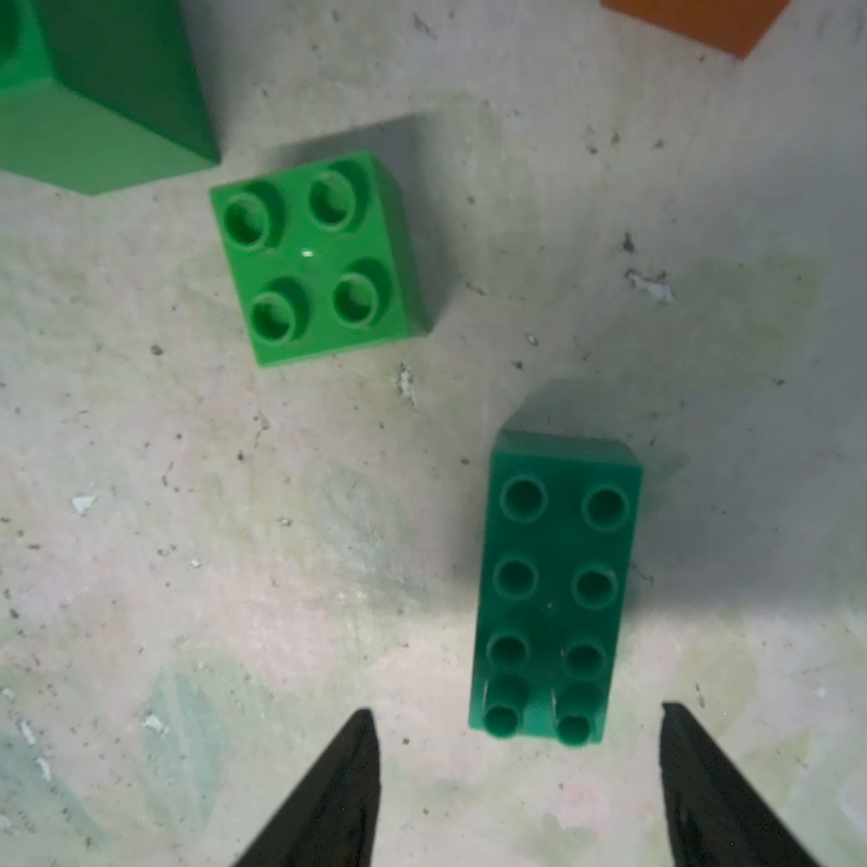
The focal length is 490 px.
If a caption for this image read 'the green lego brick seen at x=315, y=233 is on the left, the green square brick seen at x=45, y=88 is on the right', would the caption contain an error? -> yes
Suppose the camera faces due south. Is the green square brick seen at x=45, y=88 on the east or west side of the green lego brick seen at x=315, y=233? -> east
